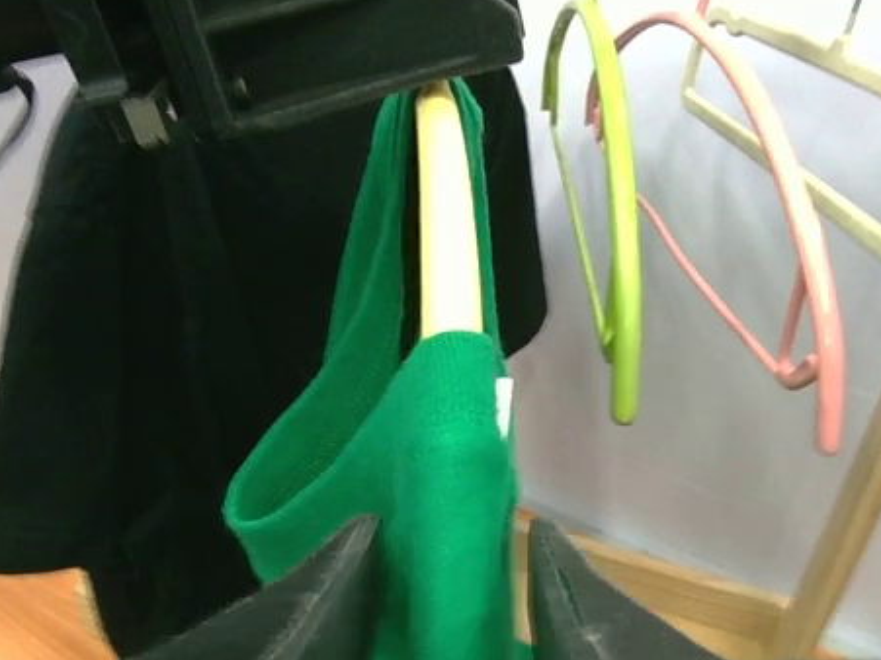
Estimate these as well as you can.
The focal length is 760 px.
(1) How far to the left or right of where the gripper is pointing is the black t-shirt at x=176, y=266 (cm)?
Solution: It's 14.3 centimeters left.
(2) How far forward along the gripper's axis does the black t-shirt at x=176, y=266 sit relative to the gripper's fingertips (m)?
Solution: Roughly 0.216 meters ahead of the tips.
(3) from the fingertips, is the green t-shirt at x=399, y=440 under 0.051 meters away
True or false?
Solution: true
